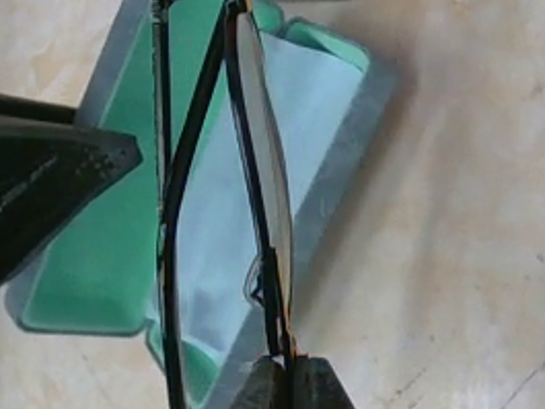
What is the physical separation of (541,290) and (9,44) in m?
0.417

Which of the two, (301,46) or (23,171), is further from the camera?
(301,46)

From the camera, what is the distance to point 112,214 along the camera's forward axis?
0.331 meters

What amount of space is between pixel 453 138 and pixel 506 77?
0.101 feet

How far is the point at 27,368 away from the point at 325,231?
0.254m

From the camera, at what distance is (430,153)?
1.045 ft

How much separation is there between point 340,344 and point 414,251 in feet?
0.174

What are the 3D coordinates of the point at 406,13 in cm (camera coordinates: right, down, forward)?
(5.5, -7.9, 33.5)

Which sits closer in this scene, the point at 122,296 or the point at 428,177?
the point at 428,177

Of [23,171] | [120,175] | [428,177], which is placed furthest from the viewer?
[428,177]

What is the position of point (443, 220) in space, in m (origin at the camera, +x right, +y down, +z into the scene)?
(0.067, 0.007, 0.311)

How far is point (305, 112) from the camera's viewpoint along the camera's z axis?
323mm

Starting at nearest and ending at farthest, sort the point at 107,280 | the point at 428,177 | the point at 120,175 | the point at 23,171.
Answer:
the point at 23,171
the point at 120,175
the point at 428,177
the point at 107,280

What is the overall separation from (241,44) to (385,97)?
185 mm

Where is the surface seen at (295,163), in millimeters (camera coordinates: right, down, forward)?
(9, -16, 323)

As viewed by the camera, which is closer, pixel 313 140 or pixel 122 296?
pixel 313 140

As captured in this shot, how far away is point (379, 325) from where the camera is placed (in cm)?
32.6

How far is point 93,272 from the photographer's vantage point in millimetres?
335

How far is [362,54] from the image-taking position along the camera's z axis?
0.310 meters

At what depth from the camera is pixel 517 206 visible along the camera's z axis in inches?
11.42

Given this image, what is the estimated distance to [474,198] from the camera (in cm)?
30.3

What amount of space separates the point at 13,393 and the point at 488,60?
1.211 feet

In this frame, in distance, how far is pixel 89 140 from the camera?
0.286m
